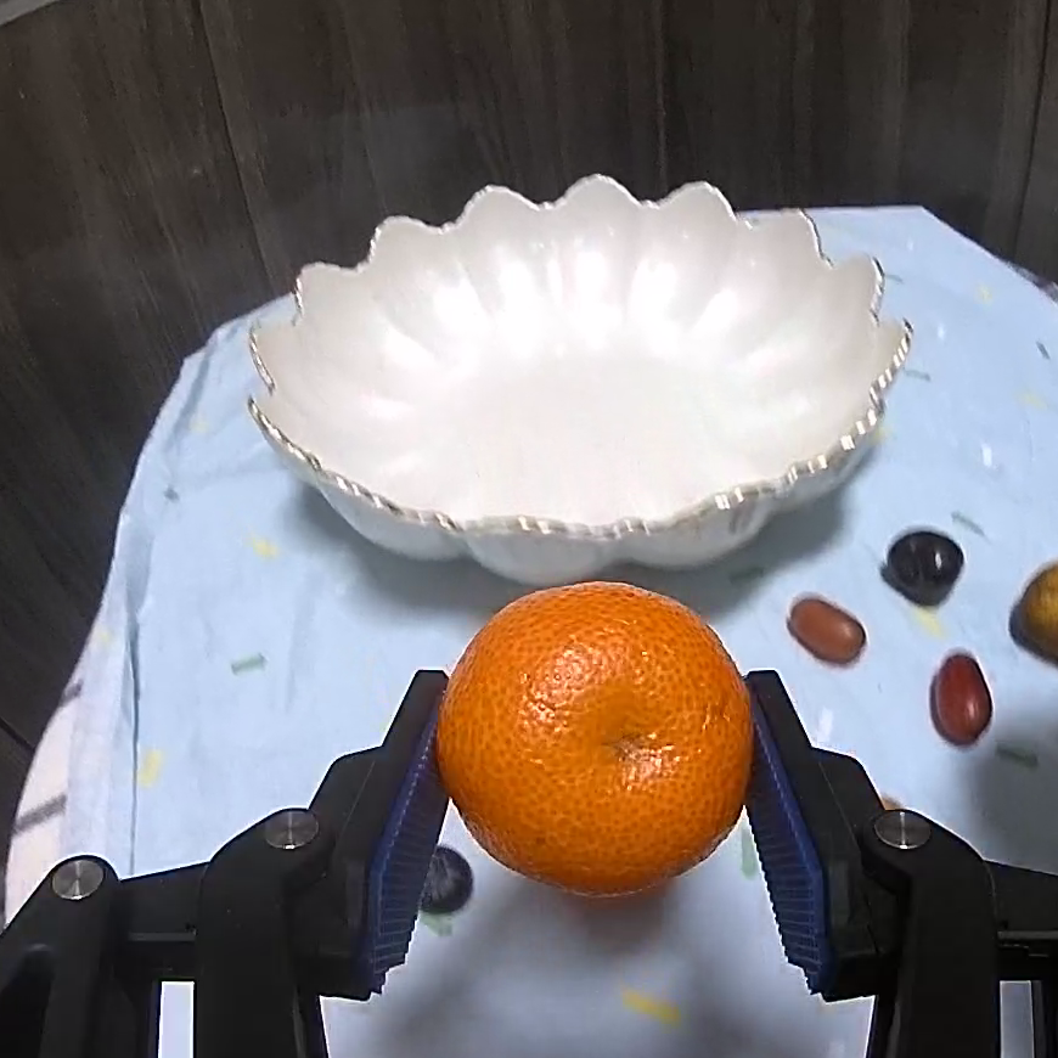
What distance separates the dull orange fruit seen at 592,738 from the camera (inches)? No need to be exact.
The camera is 4 inches from the dull orange fruit seen at 592,738.
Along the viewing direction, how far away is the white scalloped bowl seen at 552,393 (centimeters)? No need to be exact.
I'd estimate 36 centimeters.
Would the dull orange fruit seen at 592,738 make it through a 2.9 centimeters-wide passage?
nope
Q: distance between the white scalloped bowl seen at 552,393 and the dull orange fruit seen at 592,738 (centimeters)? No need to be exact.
Approximately 29 centimeters.
